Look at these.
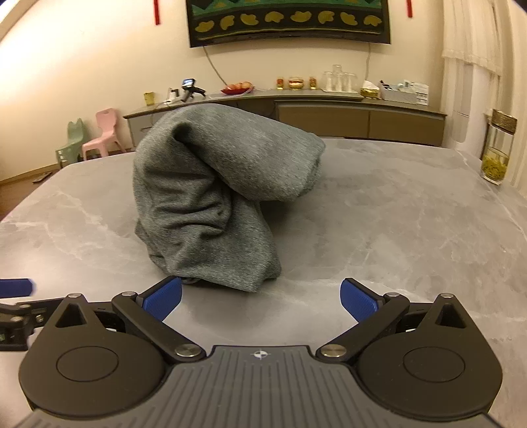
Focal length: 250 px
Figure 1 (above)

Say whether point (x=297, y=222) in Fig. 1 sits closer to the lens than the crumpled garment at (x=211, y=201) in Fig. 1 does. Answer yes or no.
No.
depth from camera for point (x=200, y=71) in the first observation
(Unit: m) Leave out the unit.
1.561
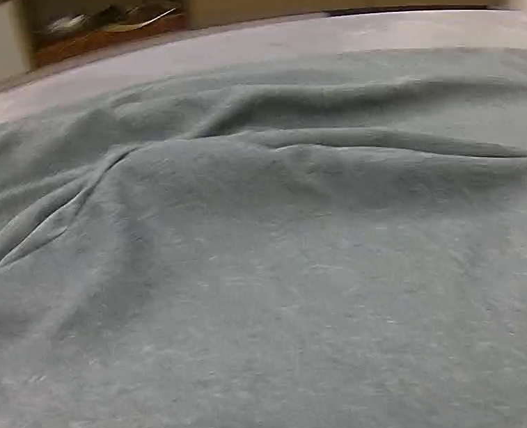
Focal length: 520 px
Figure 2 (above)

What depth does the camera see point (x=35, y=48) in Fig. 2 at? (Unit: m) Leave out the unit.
1.445
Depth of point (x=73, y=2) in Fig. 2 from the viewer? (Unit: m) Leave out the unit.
1.536
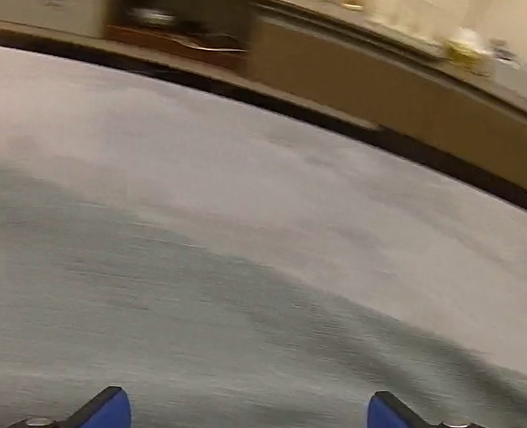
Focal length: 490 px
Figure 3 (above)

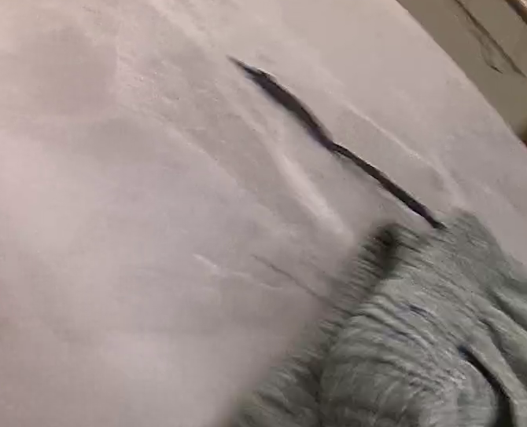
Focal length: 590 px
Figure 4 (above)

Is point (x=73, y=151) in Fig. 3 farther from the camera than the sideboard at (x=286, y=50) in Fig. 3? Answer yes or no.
No.
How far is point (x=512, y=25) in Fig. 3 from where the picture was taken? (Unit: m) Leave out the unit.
1.519
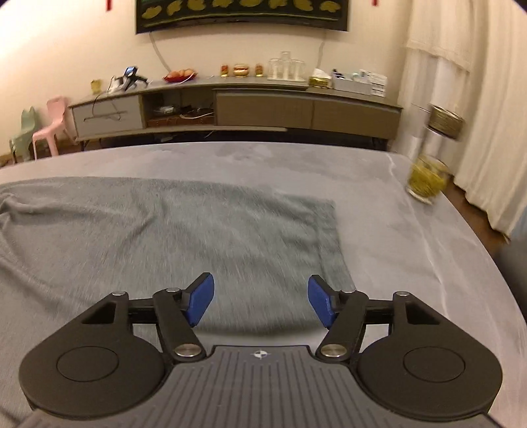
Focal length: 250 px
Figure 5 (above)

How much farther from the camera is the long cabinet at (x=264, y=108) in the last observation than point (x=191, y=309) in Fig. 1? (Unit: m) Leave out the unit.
1.186
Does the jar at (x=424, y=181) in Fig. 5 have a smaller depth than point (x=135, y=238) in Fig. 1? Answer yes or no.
No.
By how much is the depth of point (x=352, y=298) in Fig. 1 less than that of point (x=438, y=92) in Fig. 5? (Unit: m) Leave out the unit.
1.024
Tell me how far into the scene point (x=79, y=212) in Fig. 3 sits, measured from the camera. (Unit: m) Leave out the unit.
0.271
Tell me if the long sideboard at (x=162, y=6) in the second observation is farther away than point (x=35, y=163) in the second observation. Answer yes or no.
Yes.
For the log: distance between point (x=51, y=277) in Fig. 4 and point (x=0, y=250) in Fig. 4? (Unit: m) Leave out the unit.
0.019
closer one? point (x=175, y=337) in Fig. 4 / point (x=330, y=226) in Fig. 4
point (x=175, y=337) in Fig. 4
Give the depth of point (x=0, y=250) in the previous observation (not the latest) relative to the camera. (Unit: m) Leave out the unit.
0.171
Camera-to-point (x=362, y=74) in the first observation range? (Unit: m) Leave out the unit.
1.449
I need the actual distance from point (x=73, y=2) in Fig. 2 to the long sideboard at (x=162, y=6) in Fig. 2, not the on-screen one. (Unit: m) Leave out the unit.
0.296
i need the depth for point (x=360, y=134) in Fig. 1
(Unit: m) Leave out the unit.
1.400
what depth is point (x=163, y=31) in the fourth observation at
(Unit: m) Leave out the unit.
0.288
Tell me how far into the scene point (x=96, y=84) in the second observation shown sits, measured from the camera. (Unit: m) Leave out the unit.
0.504
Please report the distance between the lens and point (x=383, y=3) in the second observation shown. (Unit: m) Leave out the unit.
1.564
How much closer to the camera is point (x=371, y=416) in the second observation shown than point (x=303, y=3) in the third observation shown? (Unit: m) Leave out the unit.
1.217
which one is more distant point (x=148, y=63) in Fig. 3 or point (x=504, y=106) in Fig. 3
point (x=148, y=63) in Fig. 3
